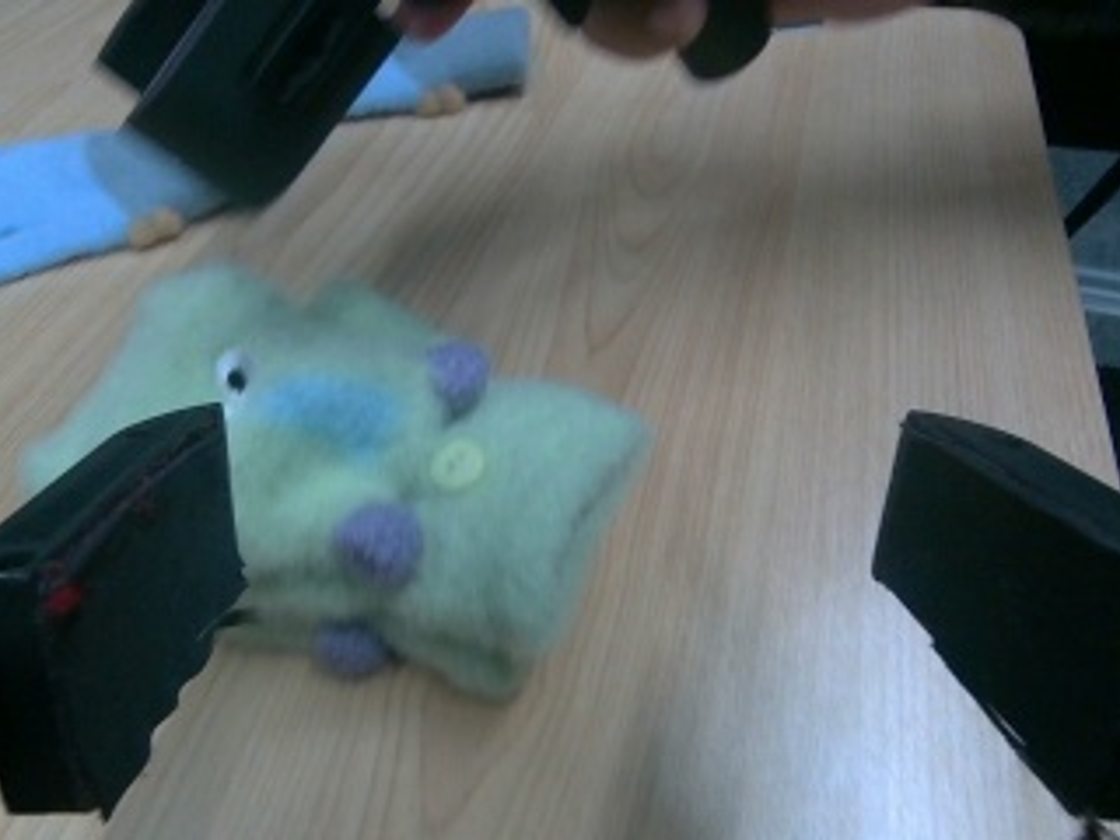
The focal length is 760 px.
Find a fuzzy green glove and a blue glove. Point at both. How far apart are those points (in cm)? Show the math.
Fuzzy green glove: pixel (432, 477), depth: about 14.7 cm
Blue glove: pixel (29, 204), depth: about 27.3 cm
Offset in the image plane: about 17.9 cm
Depth offset = 27.3 - 14.7 = 12.6 cm
Straight-line distance = sqrt(offset in the image plane^2 + depth offset^2) = sqrt(17.9^2 + 12.6^2) = 21.9 cm
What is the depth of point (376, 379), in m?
0.149
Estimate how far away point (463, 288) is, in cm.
23.7
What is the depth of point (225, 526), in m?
0.096
